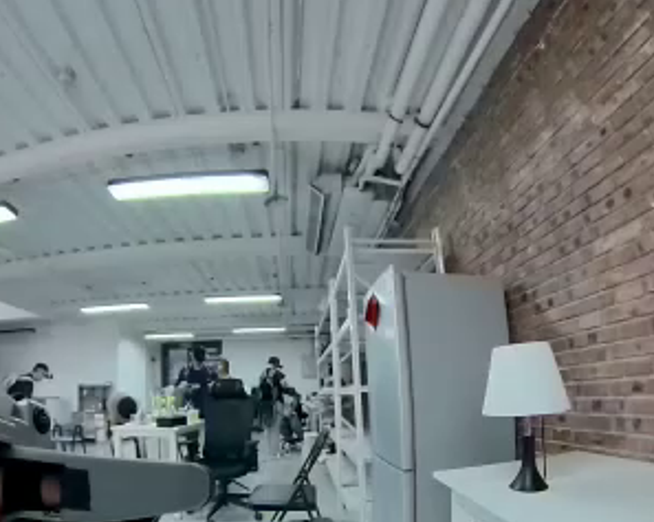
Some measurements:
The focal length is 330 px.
the spot at pixel [14, 245] to the spot at pixel [472, 274] depth separation: 1.6m
point-to-point distance the spot at pixel [179, 216]–the spot at pixel [443, 203]: 2.8m
3D distance between the spot at pixel [454, 272] and the spot at pixel [472, 274]: 0.2m
foreground pick, the spot at pixel [443, 203] vs the spot at pixel [153, 329]: the spot at pixel [443, 203]
the spot at pixel [179, 216] behind the spot at pixel [454, 272] (depth): 1.5m
